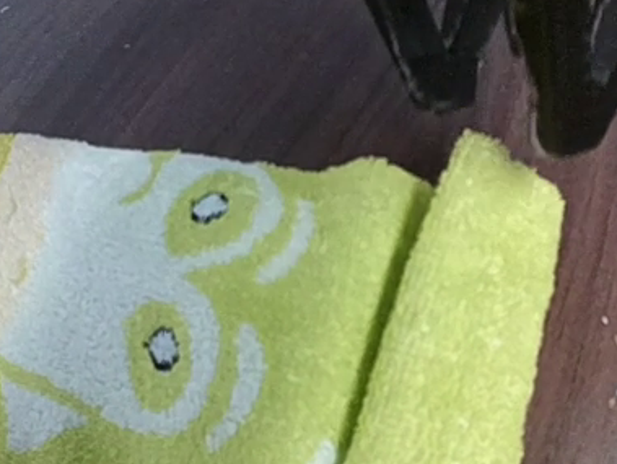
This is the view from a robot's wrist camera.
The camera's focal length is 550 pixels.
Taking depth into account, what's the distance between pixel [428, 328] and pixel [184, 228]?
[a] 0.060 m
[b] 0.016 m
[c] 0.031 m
a
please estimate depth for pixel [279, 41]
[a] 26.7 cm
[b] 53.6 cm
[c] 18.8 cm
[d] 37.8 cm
c
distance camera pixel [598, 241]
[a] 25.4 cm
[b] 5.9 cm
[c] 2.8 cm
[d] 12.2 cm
d
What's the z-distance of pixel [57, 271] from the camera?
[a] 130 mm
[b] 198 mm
a
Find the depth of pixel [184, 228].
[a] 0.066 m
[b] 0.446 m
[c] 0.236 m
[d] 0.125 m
d
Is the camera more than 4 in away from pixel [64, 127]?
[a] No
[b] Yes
b
